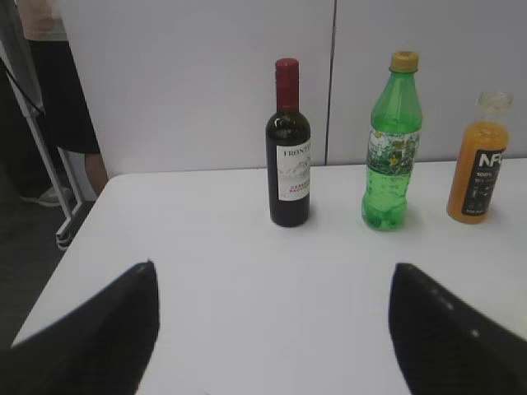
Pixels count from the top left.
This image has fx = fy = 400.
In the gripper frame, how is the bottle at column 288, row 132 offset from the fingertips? Move 2.3 cm to the right, 3.4 cm down and 36.7 cm forward.
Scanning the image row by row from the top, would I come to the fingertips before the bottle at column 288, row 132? No.
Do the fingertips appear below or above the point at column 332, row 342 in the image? The fingertips appear above the point at column 332, row 342 in the image.
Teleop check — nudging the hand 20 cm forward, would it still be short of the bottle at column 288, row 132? Yes.
